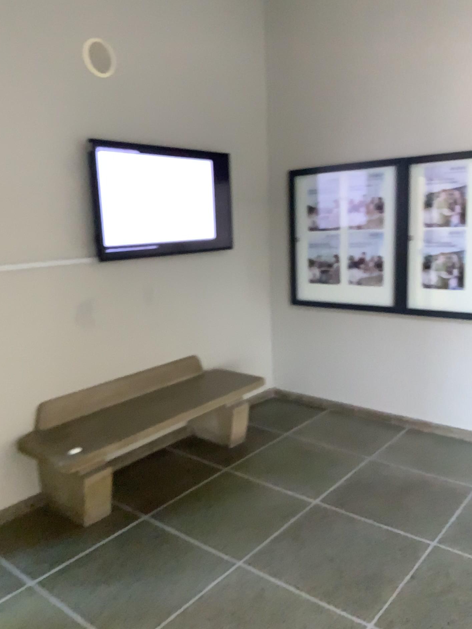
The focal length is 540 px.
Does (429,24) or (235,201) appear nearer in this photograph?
(429,24)

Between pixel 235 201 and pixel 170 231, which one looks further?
pixel 235 201

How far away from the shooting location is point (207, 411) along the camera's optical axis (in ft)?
12.3

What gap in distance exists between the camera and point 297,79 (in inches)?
169

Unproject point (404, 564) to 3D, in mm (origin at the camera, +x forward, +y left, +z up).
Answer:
(2529, -787, -1165)

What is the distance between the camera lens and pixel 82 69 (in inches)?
125

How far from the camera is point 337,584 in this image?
242 centimetres

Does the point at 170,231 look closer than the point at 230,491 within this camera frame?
No

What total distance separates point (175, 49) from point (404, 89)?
63.9 inches

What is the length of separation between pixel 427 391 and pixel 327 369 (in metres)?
0.84

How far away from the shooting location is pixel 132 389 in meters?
3.64

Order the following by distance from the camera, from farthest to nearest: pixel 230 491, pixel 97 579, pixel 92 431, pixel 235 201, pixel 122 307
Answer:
pixel 235 201 → pixel 122 307 → pixel 230 491 → pixel 92 431 → pixel 97 579

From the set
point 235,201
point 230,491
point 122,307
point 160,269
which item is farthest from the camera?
point 235,201

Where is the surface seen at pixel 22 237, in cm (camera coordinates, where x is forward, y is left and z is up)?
(298, 118, 43)

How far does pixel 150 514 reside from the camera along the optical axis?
3023 millimetres

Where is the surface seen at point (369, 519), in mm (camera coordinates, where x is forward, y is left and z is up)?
(2902, -718, -1098)

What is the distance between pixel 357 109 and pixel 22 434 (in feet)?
10.5

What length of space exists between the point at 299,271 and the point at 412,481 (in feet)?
6.25

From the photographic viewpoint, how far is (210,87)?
402 centimetres

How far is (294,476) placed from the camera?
3.39 m

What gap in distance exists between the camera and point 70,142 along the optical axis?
3163mm

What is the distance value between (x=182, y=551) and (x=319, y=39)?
12.1 feet

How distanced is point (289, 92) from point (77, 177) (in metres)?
2.03
